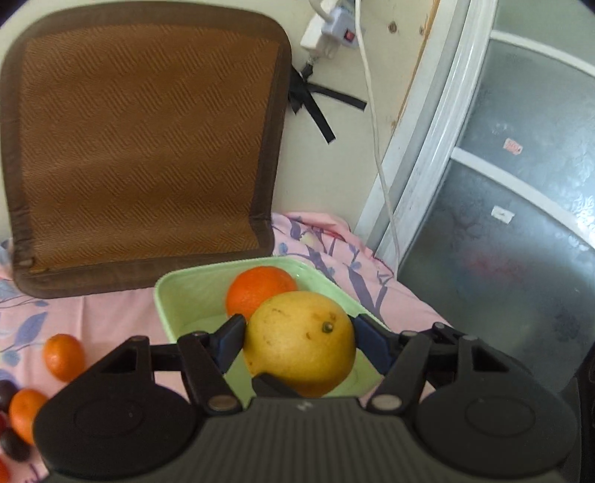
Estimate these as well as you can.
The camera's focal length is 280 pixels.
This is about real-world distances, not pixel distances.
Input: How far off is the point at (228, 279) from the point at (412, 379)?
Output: 0.222 m
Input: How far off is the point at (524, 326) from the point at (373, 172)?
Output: 0.422 m
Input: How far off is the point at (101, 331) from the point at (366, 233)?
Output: 0.520 m
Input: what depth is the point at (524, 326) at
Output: 0.354 m
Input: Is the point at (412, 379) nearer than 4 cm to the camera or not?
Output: no
